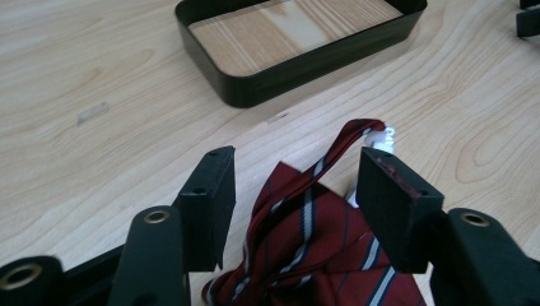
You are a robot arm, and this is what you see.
Find the distance between the spot at pixel (539,153) and the camera.
Its depth is about 0.197 metres.

How far into the scene is the spot at pixel (135,115), counting from the camera?
It's about 0.189 metres away.

Please estimate how far the spot at pixel (539,153) lies from the spot at pixel (121,37).
Best guess: 0.333 metres.

From where this photo was taken, how far away is the spot at pixel (352,49)?
About 0.216 metres.

Of the spot at pixel (121,37) and the spot at pixel (490,23), is the latter farther from the camera? Answer yes or no.
yes

